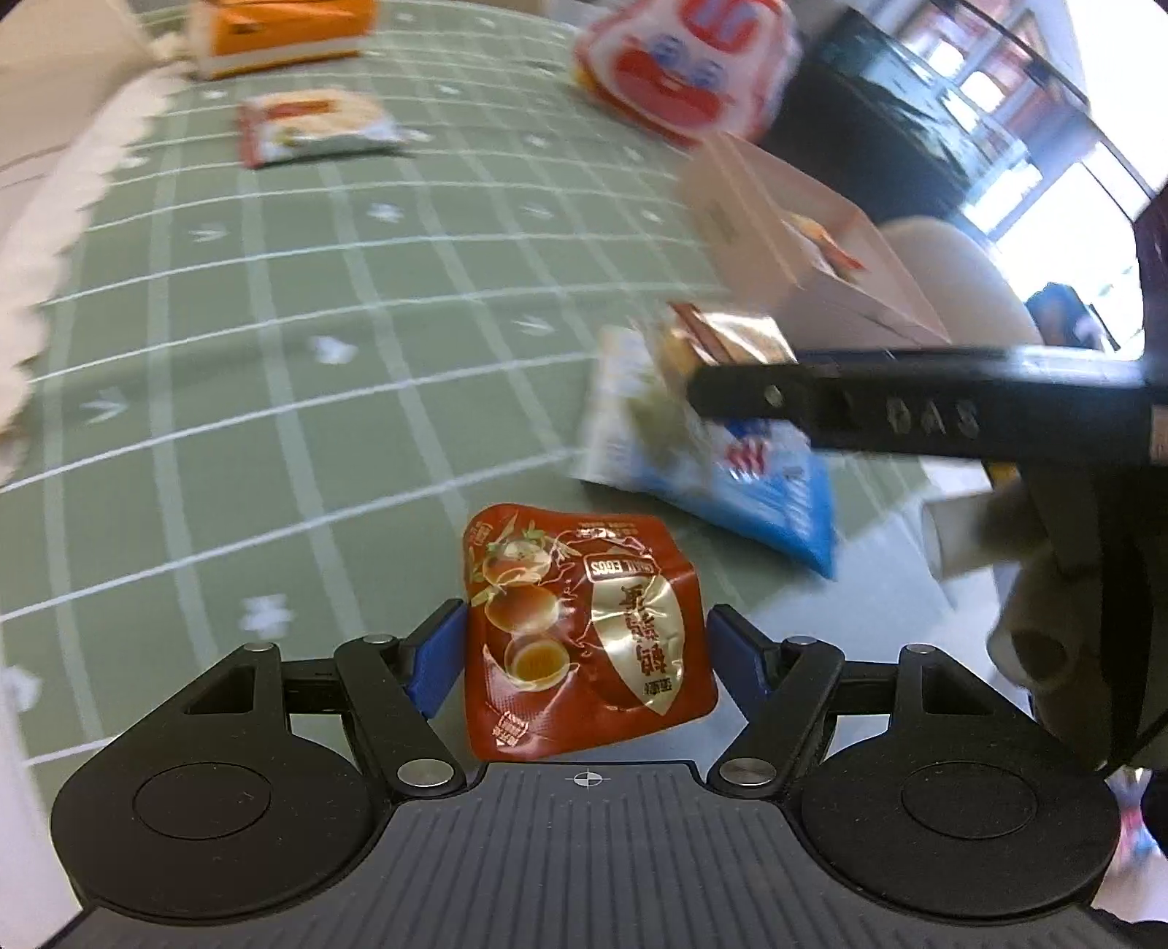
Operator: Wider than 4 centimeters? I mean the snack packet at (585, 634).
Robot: Yes.
